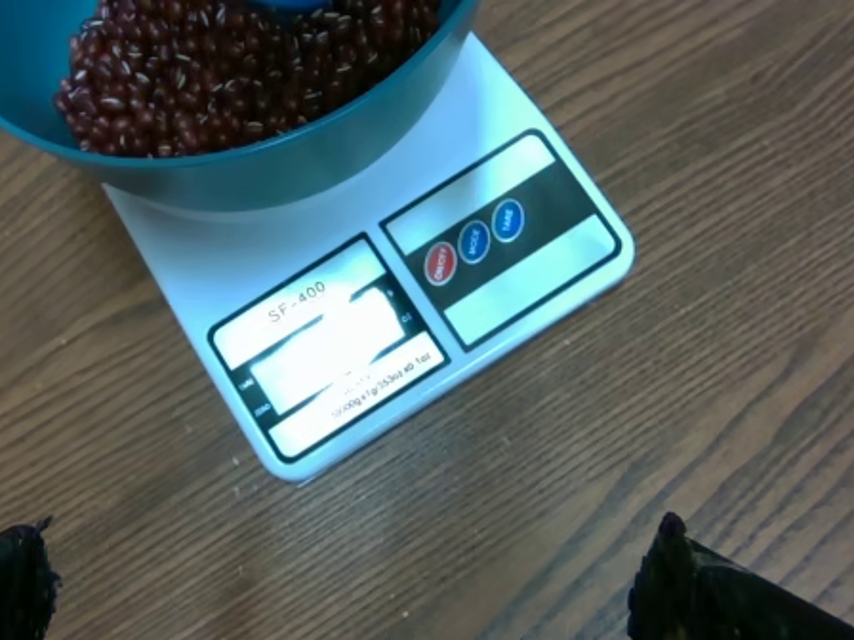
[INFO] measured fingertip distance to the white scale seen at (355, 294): 5.2 in
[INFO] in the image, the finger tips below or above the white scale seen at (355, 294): below
